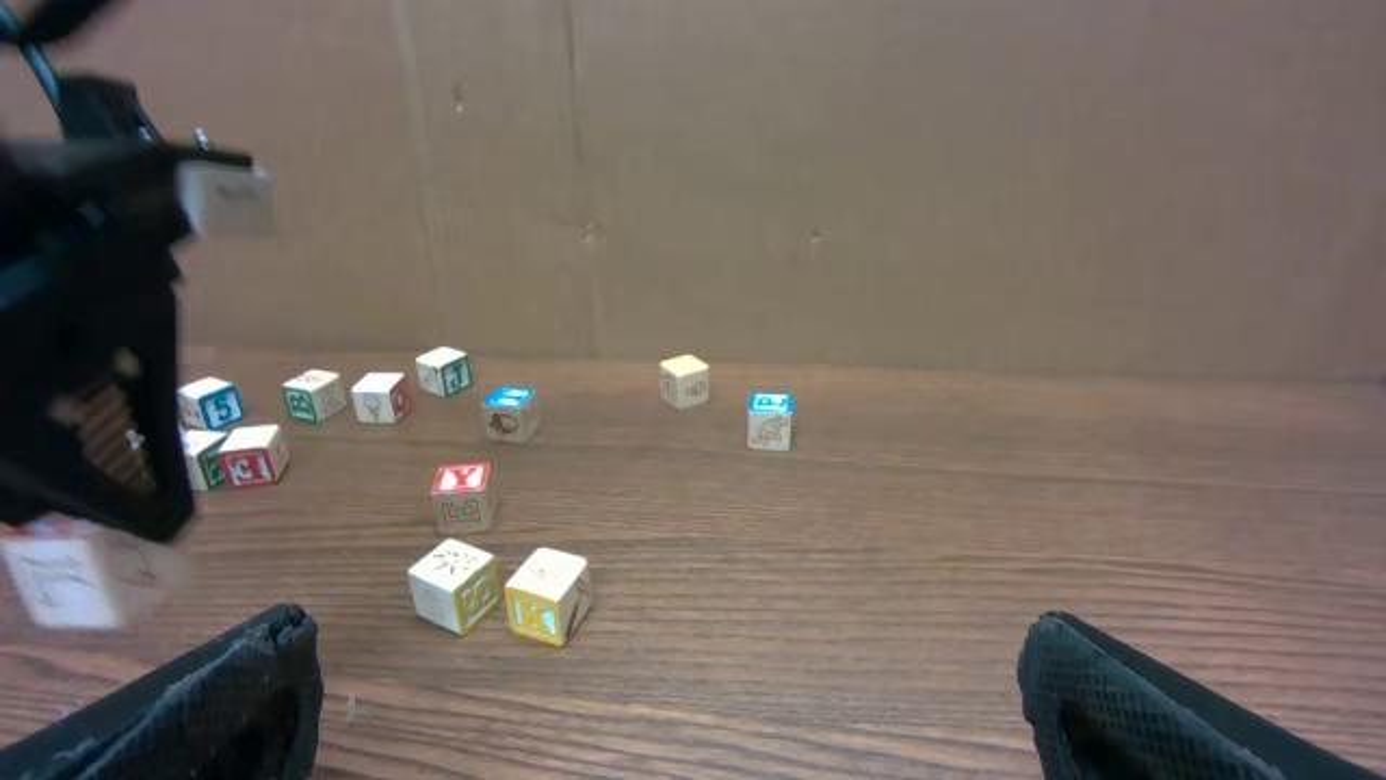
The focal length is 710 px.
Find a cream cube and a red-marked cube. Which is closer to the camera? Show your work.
Cream cube: pixel (455, 575), depth ≈ 33.5 cm
Red-marked cube: pixel (252, 456), depth ≈ 45.4 cm
Depths: 33.5 < 45.4
Closer: cream cube
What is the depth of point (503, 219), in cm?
61.0
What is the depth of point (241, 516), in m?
0.43
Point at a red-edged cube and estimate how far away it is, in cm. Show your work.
Pixel: (464, 499)
Edge pixels: (460, 464), (466, 531)
Apparent span = √((466 - 460)² + (531 - 464)²) = 67 px
True span ≈ 3.9 cm
Depth = focal length · true span / apparent span = 710 · 3.9 / 67 = 41.3 cm
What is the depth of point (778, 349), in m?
0.63
